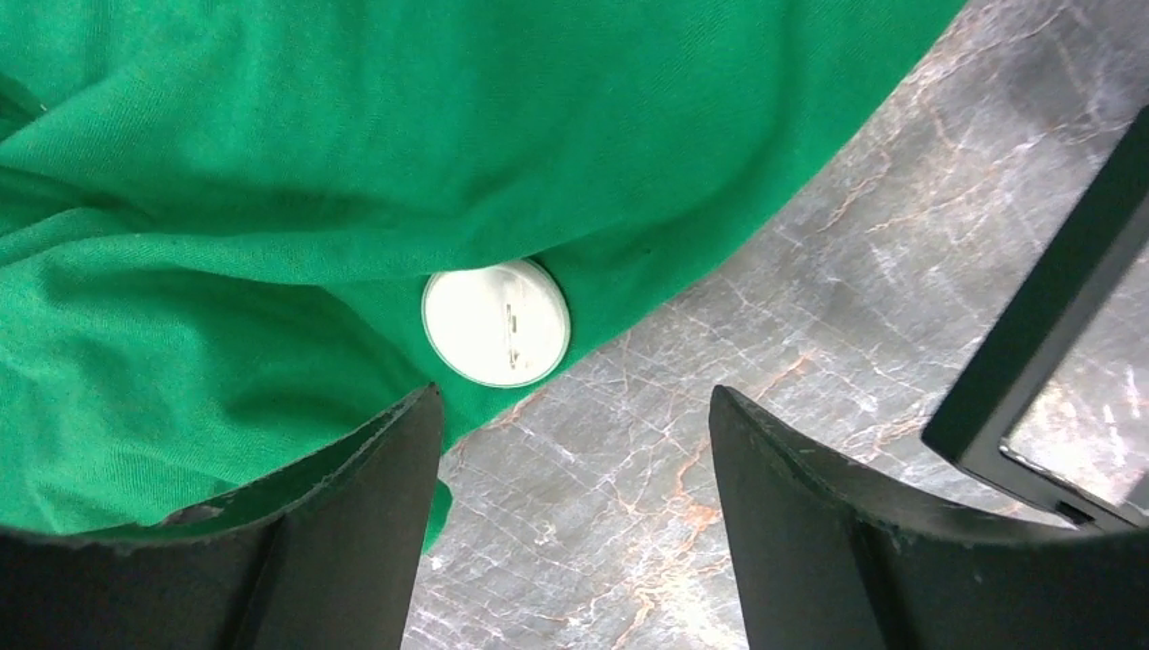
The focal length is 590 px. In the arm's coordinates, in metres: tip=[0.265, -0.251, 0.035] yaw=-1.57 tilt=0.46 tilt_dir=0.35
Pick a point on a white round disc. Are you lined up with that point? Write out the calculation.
White round disc: at (496, 317)
Going straight down, the gripper lands at: (589, 357)
Offset right in the image ≈ -0.026 m
Offset up in the image ≈ 0.013 m
Image right, in the arm's axes = (cos(yaw), sin(yaw)) = (cos(-1.57), sin(-1.57)) = (0.001, -1.000)
Image up, in the arm's axes = (-sin(yaw), cos(yaw)) = (1.000, 0.001)
Move = offset right * image right + offset up * image up = -0.026 * (0.001, -1.000) + 0.013 * (1.000, 0.001) = (0.013, 0.026) m
Goal = tip + move = (0.265, -0.251) + (0.013, 0.026) = (0.278, -0.225) m
Length of the move = sqrt(0.013^2 + 0.026^2) = 0.029 m
Lined up (within 0.02 m)? 0.029 >= 0.02, so no
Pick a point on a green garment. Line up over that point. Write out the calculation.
Green garment: at (277, 155)
Going straight down, the gripper lands at: (589, 357)
Offset right in the image ≈ -0.082 m
Offset up in the image ≈ 0.056 m
Image right, in the arm's axes = (cos(yaw), sin(yaw)) = (cos(-1.57), sin(-1.57)) = (0.001, -1.000)
Image up, in the arm's axes = (-sin(yaw), cos(yaw)) = (1.000, 0.001)
Move = offset right * image right + offset up * image up = -0.082 * (0.001, -1.000) + 0.056 * (1.000, 0.001) = (0.056, 0.082) m
Goal = tip + move = (0.265, -0.251) + (0.056, 0.082) = (0.321, -0.169) m
Length of the move = sqrt(0.056^2 + 0.082^2) = 0.099 m
Lined up already (within 0.02 m)? 0.099 >= 0.02, so no
